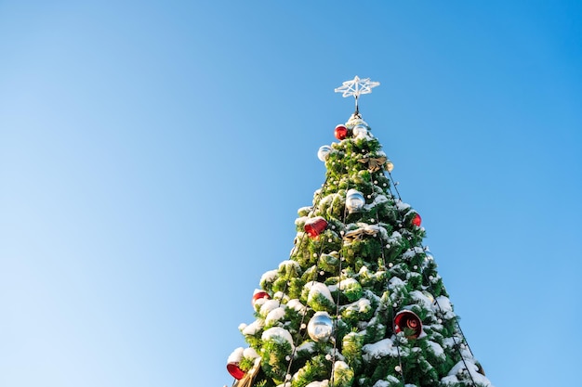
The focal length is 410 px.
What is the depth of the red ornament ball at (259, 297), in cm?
671.1
